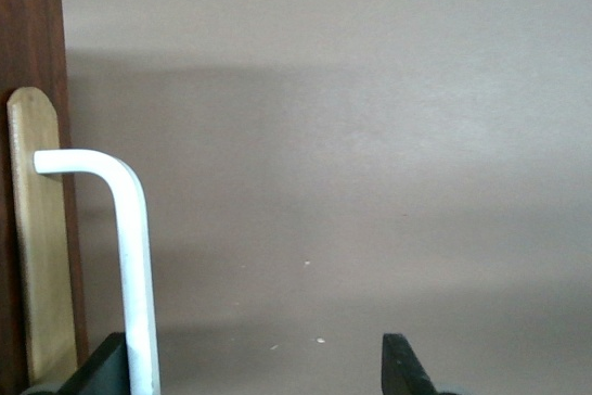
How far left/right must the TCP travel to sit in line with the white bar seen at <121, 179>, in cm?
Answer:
4.1 cm to the left.
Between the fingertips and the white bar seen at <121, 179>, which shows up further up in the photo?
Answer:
The white bar seen at <121, 179>.
